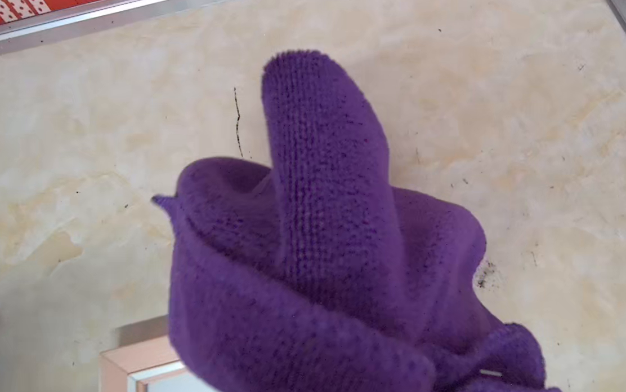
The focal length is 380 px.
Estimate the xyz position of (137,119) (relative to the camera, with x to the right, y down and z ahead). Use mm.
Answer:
(-157, -64, 369)

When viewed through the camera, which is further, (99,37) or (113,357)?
(99,37)

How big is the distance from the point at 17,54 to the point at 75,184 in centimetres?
17.1

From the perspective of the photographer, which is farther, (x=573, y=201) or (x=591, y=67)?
(x=591, y=67)

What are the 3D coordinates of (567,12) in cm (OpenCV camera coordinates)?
(25.4, -17.1, 35.1)

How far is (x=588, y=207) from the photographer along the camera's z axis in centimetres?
27.7

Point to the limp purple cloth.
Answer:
[346,307]

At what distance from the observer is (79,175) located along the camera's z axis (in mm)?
354

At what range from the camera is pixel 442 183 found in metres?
0.301

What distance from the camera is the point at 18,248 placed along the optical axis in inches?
13.22

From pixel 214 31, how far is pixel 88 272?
0.782ft

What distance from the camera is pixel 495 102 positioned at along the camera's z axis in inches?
12.73

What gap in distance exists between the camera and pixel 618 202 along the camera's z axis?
276mm

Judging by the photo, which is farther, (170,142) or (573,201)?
(170,142)

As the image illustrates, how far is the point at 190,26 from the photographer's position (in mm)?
409

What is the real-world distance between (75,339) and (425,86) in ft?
1.114

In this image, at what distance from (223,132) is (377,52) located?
0.527 ft

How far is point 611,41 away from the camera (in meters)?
0.331
